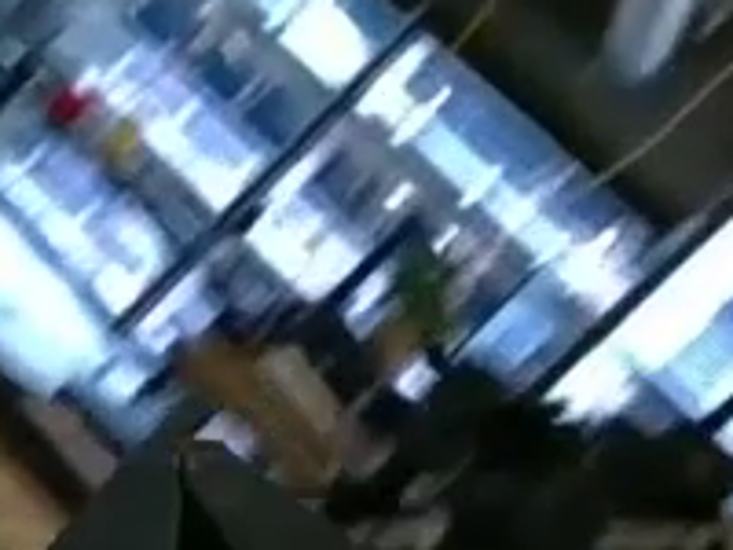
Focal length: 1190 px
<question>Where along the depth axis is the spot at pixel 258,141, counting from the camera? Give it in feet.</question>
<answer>15.2</answer>
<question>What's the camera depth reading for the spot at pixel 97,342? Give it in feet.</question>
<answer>15.0</answer>
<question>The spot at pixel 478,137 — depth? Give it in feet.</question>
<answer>15.4</answer>
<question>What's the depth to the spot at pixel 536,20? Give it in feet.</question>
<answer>15.5</answer>
